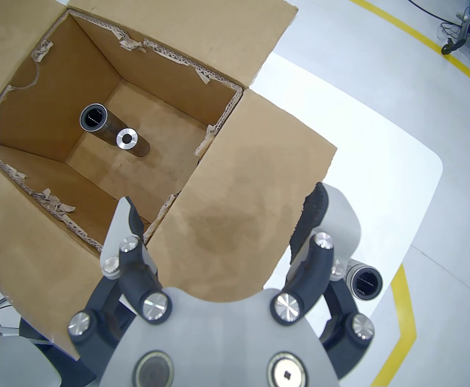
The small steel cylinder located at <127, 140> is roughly 3.3 cm across.
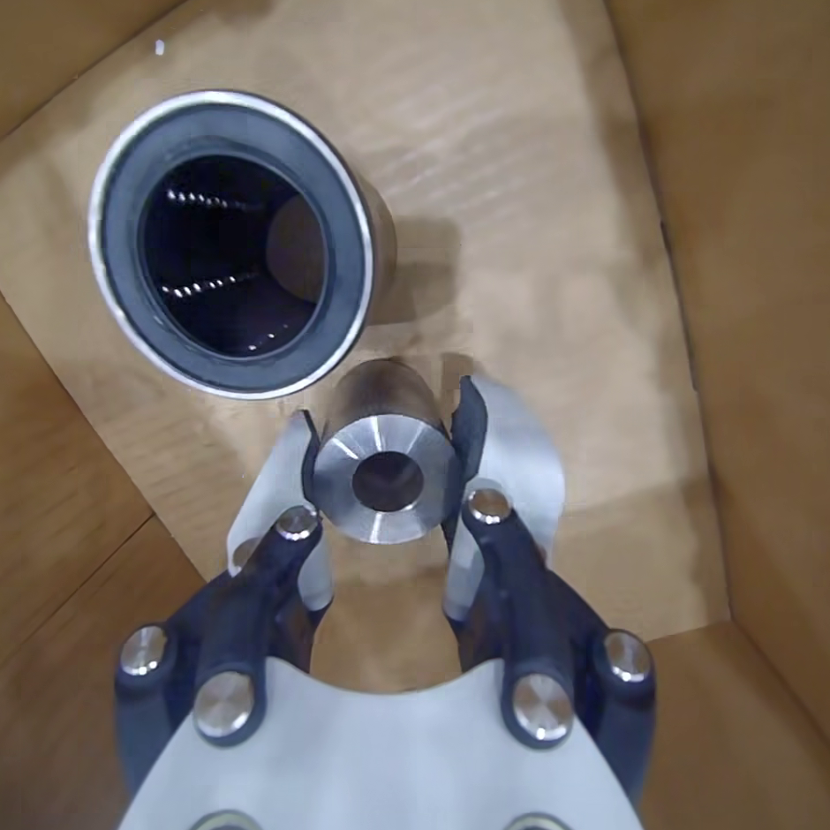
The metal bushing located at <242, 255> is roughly 4.9 cm across.
